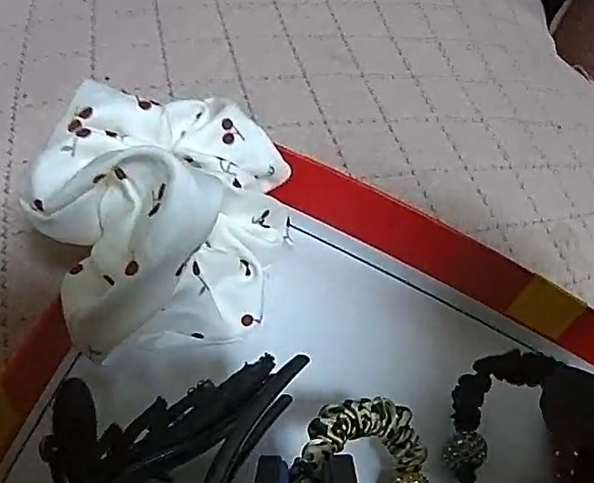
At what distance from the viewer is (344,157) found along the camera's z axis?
0.243m

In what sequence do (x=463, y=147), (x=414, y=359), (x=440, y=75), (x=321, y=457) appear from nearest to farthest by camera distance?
1. (x=321, y=457)
2. (x=414, y=359)
3. (x=463, y=147)
4. (x=440, y=75)

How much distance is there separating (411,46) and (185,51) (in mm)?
139

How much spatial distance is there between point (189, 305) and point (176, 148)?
4.5 centimetres

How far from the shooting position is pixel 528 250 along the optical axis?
245 mm

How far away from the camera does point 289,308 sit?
18.0 centimetres

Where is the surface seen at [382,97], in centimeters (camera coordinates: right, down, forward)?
(4.3, -7.5, 28.2)

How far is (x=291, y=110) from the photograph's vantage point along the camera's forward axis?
0.254 m

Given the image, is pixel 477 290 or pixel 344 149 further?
pixel 344 149

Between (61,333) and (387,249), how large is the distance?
0.378ft

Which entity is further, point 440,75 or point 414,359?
point 440,75

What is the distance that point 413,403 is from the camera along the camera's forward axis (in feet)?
0.558

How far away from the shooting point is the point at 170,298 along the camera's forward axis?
0.128m

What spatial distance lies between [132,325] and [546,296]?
145 millimetres

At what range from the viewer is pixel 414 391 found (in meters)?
0.173

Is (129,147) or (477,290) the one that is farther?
(477,290)

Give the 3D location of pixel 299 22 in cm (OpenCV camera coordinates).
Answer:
(0.1, -12.6, 30.4)

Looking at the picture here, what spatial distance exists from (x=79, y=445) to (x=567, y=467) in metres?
0.147

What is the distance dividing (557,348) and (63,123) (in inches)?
7.38

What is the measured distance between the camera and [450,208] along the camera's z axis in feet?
0.800

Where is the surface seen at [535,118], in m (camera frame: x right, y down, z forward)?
(0.147, -0.081, 0.325)

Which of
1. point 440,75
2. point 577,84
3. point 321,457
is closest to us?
point 321,457

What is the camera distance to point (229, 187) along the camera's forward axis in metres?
0.156
